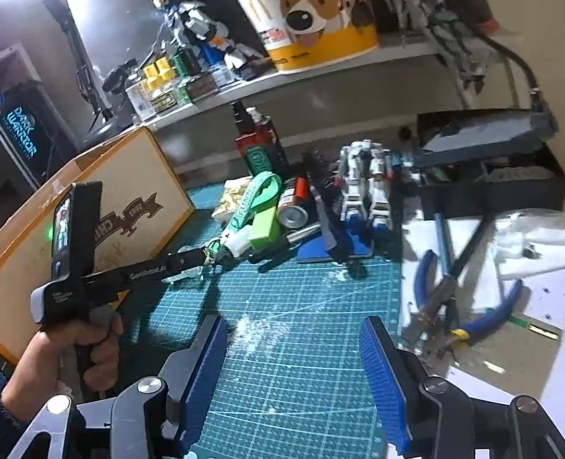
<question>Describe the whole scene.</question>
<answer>This is a messy hobby workbench with a gridded teal mat in the middle, and bottles, a battery-like cylinder and model robot parts towards its back. Pliers and other tools lie on the right, a brown box stands on the left, and a shelf of figures and containers runs along the back. A hand holds a black device at the left, and two dark gripper fingers reach in from the bottom.</answer>
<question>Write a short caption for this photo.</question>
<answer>A hand holds a black device over a cluttered hobby workbench with a gridded cutting mat, as seen from between two gripper fingers.</answer>
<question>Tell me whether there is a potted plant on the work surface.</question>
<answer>No, there is no potted plant on the work surface.</answer>
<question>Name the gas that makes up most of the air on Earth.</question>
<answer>Nitrogen</answer>
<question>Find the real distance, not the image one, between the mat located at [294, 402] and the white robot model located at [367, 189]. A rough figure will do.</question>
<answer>~21 cm.</answer>
